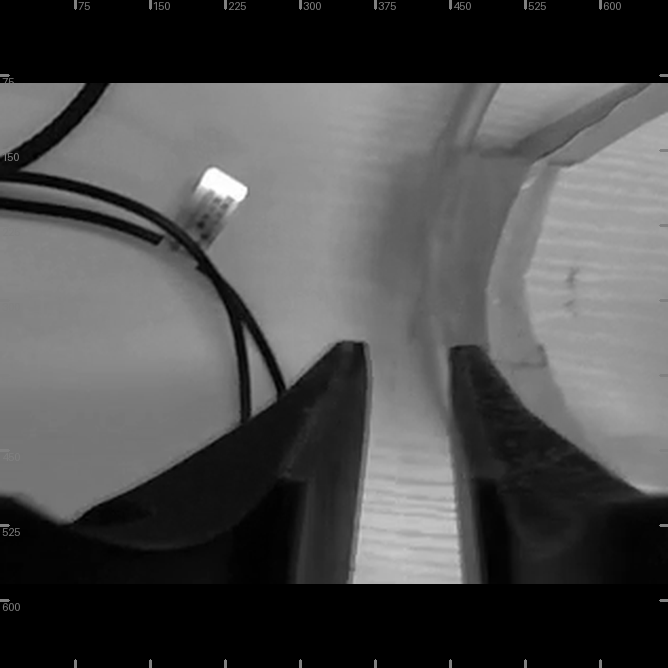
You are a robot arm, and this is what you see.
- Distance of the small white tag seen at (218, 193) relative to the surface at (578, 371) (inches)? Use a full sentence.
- Taking depth into account, the surface at (578, 371) and the small white tag seen at (218, 193) are 4.2 in apart.
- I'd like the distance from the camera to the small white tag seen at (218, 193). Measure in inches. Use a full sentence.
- From the viewpoint of this photo, the small white tag seen at (218, 193) is 8.1 in away.
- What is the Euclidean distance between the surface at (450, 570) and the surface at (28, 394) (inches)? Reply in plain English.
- Straight-line distance, the surface at (450, 570) to the surface at (28, 394): 4.7 in.
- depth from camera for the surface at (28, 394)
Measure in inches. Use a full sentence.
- The surface at (28, 394) appears at a camera distance of 8.4 in.
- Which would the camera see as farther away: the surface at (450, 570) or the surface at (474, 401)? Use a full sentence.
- Seen from the camera, of the surface at (450, 570) and the surface at (474, 401) the further one is the surface at (450, 570).
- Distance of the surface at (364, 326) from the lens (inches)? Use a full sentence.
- The z-distance from the camera to the surface at (364, 326) is 8.5 in.
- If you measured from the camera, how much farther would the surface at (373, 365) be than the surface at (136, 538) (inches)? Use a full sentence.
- From the viewpoint, the surface at (373, 365) is farther than the surface at (136, 538) by approximately 5.9 in.
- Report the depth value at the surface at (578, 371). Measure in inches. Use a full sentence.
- In this image, the depth of the surface at (578, 371) is roughly 8.8 in.
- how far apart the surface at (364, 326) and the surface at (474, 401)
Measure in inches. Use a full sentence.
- From the surface at (364, 326) to the surface at (474, 401) it is 4.2 in.
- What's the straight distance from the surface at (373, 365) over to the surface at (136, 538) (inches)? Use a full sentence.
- The vector from the surface at (373, 365) to the surface at (136, 538) has a length of 6.0 in.
